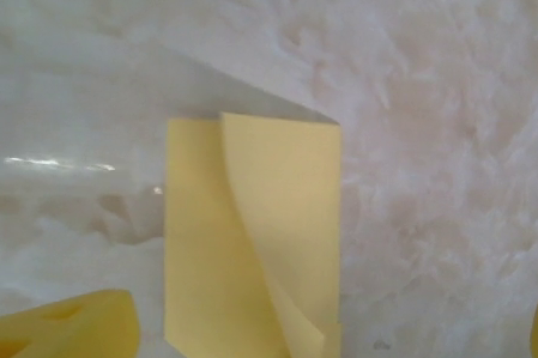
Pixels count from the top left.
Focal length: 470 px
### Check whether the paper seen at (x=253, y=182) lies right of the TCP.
no

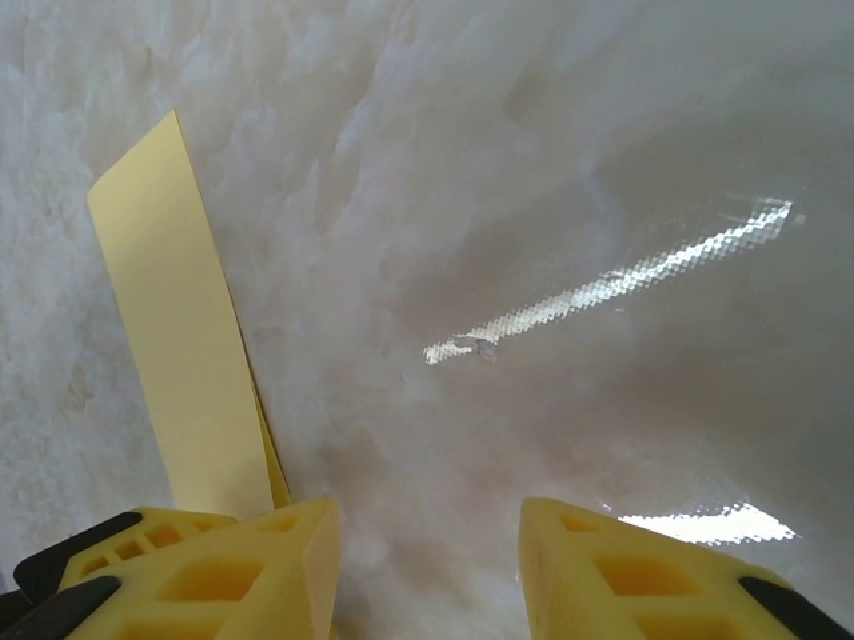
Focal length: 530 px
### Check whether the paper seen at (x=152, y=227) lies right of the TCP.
no

